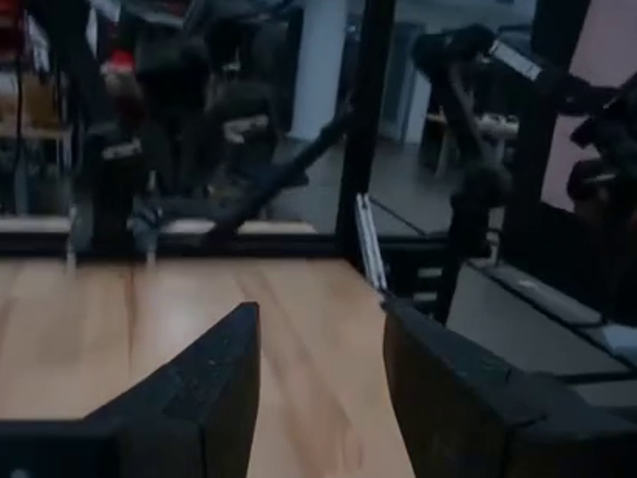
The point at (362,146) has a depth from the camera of 76.4 cm.
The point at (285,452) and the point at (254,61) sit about 37.7 cm from each other.
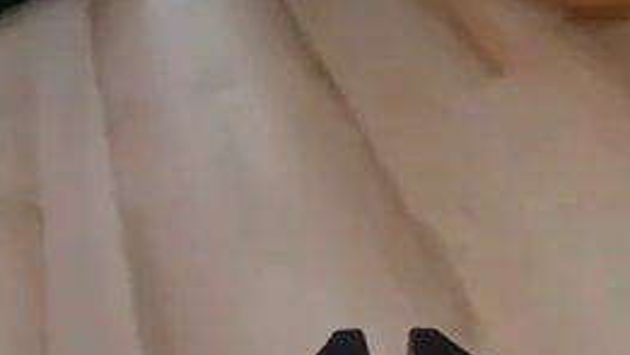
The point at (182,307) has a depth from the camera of 36.9 cm.
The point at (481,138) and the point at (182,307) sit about 16.5 cm from each other.
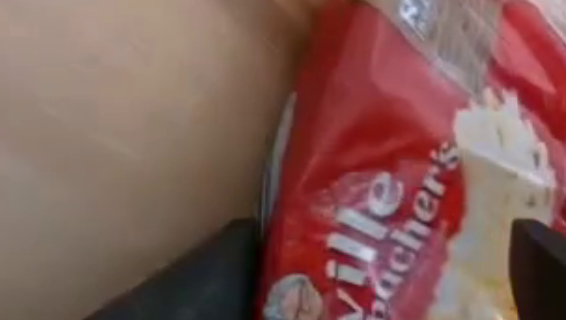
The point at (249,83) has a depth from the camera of 11.4 cm.
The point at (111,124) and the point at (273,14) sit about 3.7 cm from each other.
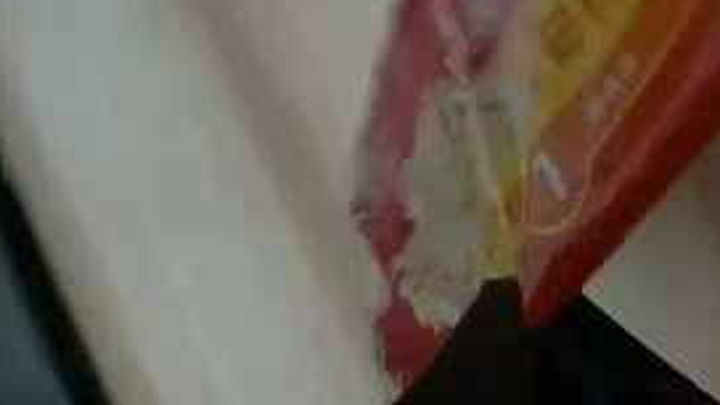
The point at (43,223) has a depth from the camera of 47.4 cm.
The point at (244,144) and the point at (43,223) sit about 22.3 cm from each other.
